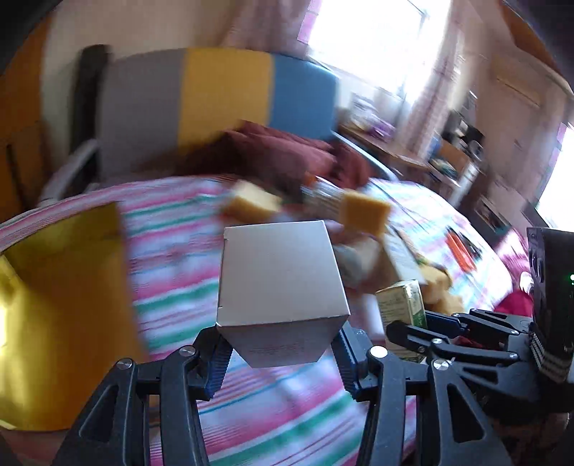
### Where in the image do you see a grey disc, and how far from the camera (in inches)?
not found

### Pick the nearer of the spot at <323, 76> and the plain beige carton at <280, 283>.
plain beige carton at <280, 283>

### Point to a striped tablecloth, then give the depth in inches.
<172, 251>, 10 in

